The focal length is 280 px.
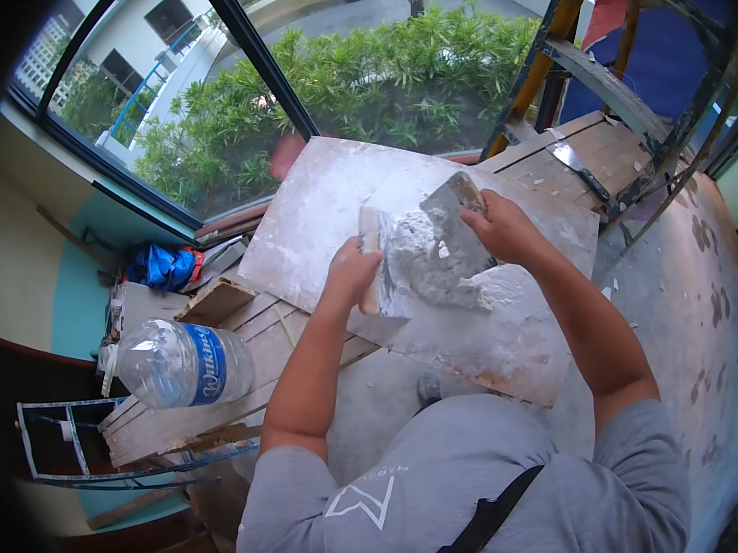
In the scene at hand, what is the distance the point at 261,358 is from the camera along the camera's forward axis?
0.57 m

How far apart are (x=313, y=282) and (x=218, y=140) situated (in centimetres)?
170.3

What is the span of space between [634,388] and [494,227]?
0.920 feet

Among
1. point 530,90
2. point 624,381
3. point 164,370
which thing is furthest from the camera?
point 530,90

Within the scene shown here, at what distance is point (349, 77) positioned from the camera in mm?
1584

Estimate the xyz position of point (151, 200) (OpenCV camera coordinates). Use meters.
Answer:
(-1.435, -0.487, 1.393)

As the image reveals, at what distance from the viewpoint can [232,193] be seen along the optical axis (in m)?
1.82

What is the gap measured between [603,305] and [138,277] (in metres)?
2.48

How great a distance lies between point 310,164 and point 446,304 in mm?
488

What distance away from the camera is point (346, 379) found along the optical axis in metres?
1.38

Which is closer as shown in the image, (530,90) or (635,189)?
(635,189)

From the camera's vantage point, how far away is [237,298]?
2.067ft

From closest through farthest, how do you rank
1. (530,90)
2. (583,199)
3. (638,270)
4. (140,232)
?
(583,199)
(530,90)
(638,270)
(140,232)

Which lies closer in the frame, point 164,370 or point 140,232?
point 164,370

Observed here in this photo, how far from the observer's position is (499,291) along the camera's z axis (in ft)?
1.59

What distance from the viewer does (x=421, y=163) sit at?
59.9 cm

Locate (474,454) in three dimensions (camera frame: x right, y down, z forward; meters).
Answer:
(0.113, 0.202, 0.256)

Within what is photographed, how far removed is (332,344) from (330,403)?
9.1 cm

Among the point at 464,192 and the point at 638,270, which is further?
the point at 638,270

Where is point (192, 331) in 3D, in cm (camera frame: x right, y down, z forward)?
(-32.7, 9.8, 44.0)

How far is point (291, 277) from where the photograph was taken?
60.7cm

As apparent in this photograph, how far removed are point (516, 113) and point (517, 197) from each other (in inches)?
13.38

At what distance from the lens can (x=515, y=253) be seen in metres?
0.32
